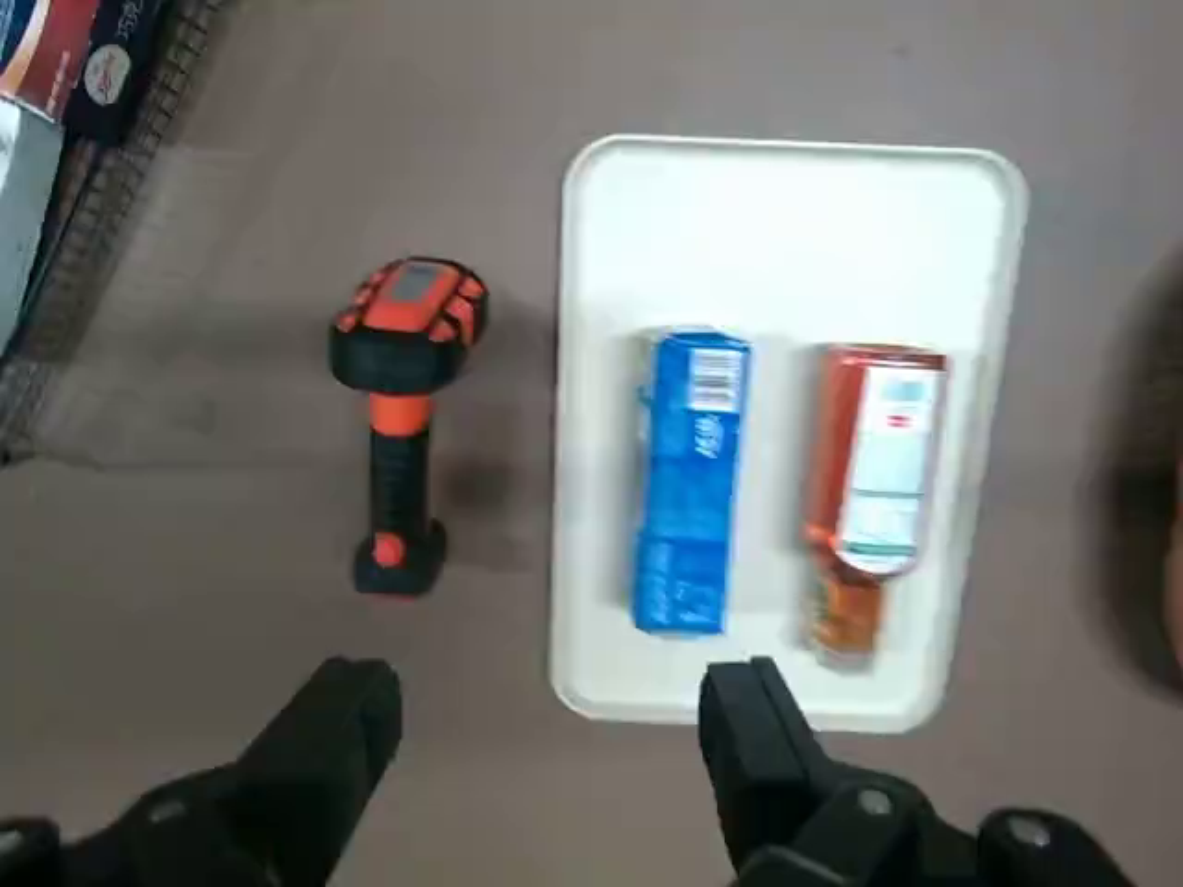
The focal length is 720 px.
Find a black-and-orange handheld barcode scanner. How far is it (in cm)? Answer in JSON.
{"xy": [400, 342], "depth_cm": 36.1}
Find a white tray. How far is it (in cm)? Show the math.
Location: (790, 244)
Edge pixels: (556, 425), (986, 443)
Size in pixels = √((986 − 556)² + (443 − 425)²) = 430 px
Actual size ≈ 27.3 cm
Depth = focal length × actual size ÷ size in pixels = 720 × 27.3 ÷ 430 = 45.7 cm
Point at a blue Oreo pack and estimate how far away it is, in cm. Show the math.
Location: (695, 388)
Edge pixels: (671, 630), (700, 332)
Size in pixels = √((700 − 671)² + (630 − 332)²) = 299 px
Actual size ≈ 17.4 cm
Depth = focal length × actual size ÷ size in pixels = 720 × 17.4 ÷ 299 = 41.9 cm
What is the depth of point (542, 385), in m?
0.455
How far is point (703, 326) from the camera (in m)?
0.440
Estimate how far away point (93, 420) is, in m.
0.474
